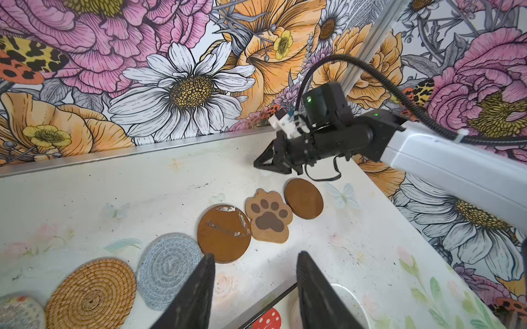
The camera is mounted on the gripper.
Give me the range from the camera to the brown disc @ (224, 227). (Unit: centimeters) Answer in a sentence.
The brown disc @ (224, 227) is at a depth of 38.2 centimeters.
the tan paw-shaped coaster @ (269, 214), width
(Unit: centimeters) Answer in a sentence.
Measured across, the tan paw-shaped coaster @ (269, 214) comes to 11.4 centimeters.
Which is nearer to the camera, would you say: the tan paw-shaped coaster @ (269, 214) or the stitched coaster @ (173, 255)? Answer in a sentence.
In this photo, of the tan paw-shaped coaster @ (269, 214) and the stitched coaster @ (173, 255), the one closer to the camera is the stitched coaster.
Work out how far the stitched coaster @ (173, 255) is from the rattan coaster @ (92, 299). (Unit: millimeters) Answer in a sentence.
The 3D distance between the stitched coaster @ (173, 255) and the rattan coaster @ (92, 299) comes to 113 millimeters.
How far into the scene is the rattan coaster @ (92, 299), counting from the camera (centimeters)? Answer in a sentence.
The distance between the lens and the rattan coaster @ (92, 299) is 26.9 centimeters.
